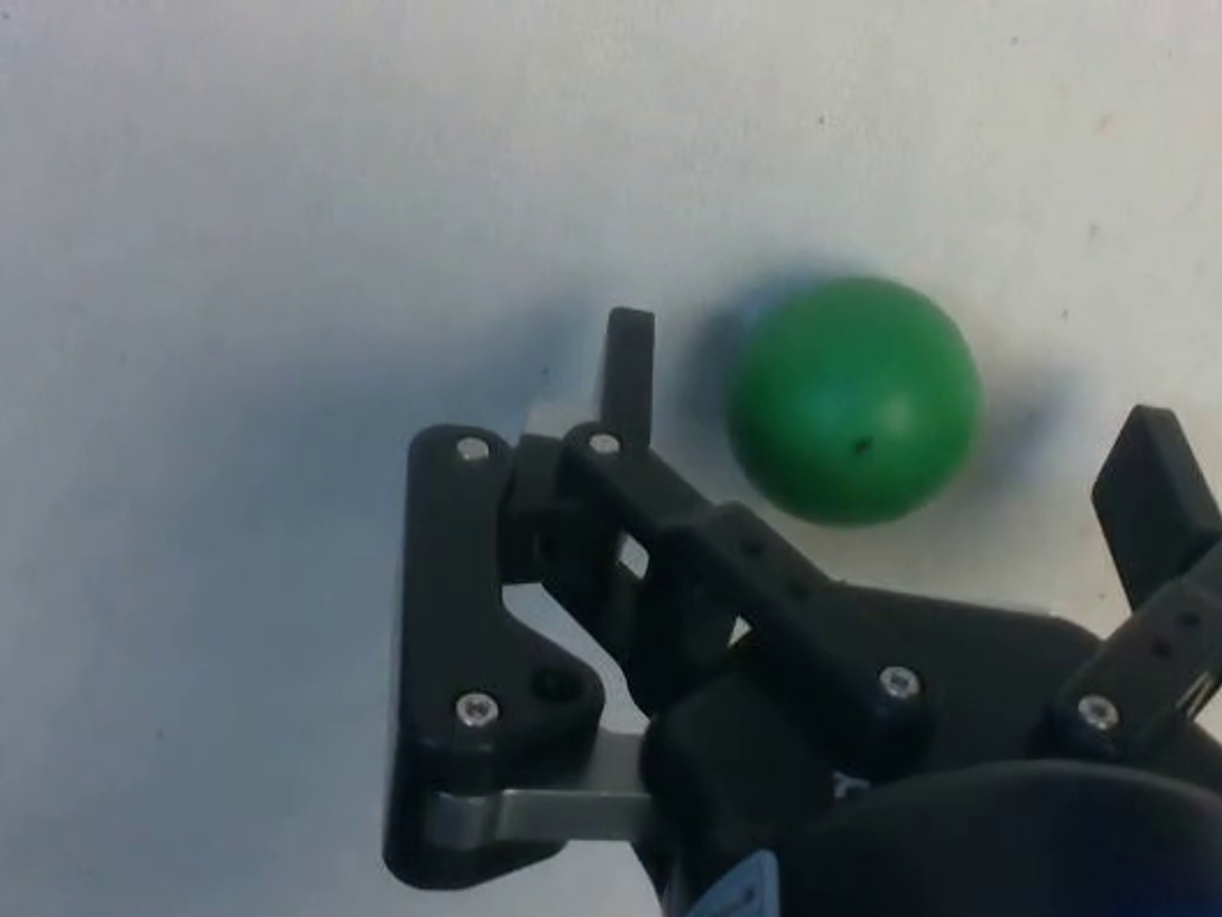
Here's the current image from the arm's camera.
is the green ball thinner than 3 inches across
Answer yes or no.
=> yes
